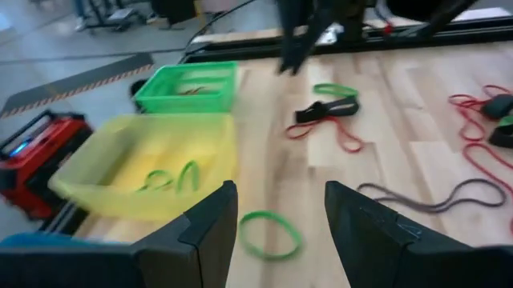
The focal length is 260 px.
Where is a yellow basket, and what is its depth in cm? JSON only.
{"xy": [141, 144], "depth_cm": 38.5}
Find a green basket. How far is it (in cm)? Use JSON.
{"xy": [187, 88], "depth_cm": 50.0}
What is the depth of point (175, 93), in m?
0.500
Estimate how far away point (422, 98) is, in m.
0.401
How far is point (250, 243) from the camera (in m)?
0.267
